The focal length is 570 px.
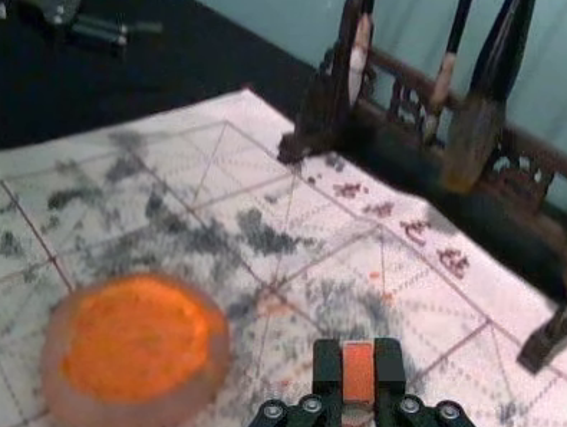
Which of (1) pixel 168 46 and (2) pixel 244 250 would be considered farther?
(1) pixel 168 46

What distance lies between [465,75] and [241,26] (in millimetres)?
342

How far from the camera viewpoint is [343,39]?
436mm

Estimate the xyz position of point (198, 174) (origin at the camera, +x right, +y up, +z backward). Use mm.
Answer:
(-67, 31, -456)

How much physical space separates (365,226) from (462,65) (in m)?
0.19

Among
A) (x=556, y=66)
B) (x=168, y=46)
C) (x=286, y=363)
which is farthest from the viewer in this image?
(x=168, y=46)

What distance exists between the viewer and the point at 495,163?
36.4 cm

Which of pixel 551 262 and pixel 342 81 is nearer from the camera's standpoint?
pixel 551 262

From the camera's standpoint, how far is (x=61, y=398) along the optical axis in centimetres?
27.7

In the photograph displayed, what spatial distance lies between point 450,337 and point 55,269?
24.4cm

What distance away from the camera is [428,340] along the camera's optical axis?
335mm

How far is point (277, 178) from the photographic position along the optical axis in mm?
462

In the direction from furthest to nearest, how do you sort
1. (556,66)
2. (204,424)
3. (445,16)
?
(445,16), (556,66), (204,424)

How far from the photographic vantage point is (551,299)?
0.37m

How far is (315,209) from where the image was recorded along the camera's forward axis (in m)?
0.43

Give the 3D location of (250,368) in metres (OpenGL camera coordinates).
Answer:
(-0.017, -0.083, -0.312)

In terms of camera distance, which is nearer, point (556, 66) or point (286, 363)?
point (286, 363)

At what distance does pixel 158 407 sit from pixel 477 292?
211 millimetres

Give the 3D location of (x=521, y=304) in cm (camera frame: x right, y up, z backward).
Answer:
(15.7, -6.0, -36.5)

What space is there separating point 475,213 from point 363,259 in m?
0.12

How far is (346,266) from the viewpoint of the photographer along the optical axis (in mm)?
373

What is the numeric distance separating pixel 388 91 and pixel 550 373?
29.4 cm

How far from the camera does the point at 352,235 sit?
402mm
